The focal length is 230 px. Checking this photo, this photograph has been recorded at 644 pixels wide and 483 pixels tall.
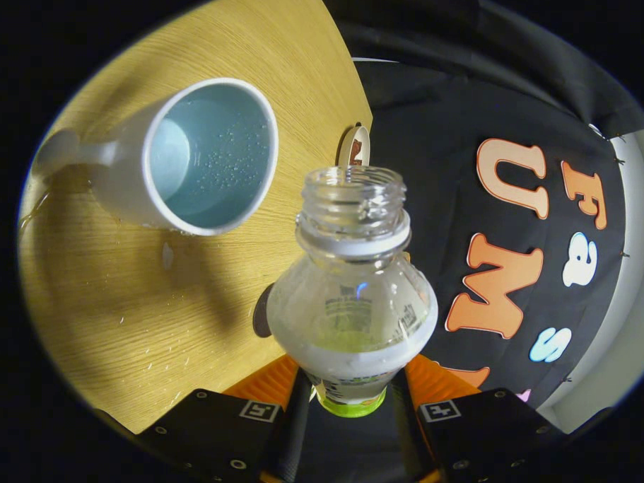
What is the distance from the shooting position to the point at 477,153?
599 mm

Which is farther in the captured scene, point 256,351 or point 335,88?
point 335,88

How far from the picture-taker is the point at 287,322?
0.082 m

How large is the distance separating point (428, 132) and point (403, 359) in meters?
0.831

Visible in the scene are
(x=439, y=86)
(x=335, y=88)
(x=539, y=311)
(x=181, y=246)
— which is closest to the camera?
(x=181, y=246)

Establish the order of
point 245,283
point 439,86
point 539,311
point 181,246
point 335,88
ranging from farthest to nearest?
point 439,86, point 539,311, point 335,88, point 245,283, point 181,246

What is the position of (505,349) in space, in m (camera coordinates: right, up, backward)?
(0.625, -0.434, -0.532)

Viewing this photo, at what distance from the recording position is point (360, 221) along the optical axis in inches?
2.56

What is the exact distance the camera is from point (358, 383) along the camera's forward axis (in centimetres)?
7.9

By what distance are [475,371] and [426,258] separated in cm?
53.1

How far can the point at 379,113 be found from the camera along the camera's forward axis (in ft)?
2.366

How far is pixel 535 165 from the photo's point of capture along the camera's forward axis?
51.6 centimetres

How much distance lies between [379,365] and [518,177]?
0.852 meters

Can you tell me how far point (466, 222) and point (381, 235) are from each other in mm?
689

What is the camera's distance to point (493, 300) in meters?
0.561

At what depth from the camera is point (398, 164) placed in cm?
69.1

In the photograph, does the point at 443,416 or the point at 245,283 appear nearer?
the point at 443,416

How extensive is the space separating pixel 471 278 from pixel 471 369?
1.301 ft

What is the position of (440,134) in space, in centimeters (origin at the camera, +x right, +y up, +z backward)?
(39.1, 43.3, -64.4)

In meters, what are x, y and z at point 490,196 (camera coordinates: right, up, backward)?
(0.526, 0.176, -0.584)

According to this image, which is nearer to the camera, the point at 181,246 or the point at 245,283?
the point at 181,246

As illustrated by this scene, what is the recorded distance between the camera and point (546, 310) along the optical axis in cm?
48.5

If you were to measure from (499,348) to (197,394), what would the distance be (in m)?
0.883
